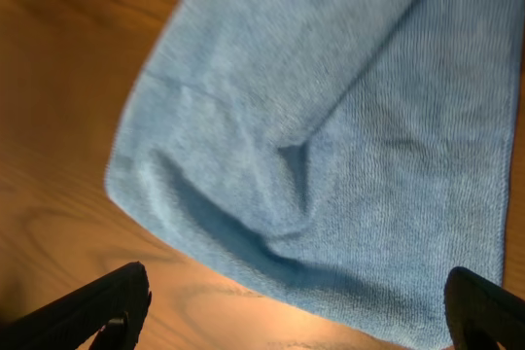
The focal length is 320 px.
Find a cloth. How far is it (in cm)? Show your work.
Position in the image: (310, 159)
Edges: (114, 142), (508, 177)
Size in pixels = √((508 - 114)² + (177 - 142)²) = 396 px
Real size ≈ 28.3 cm
Distance = focal length × real size / size in pixels = 320 × 28.3 / 396 = 22.9 cm
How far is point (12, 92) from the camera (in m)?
0.31
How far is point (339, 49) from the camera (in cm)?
20.2
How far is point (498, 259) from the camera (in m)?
0.19
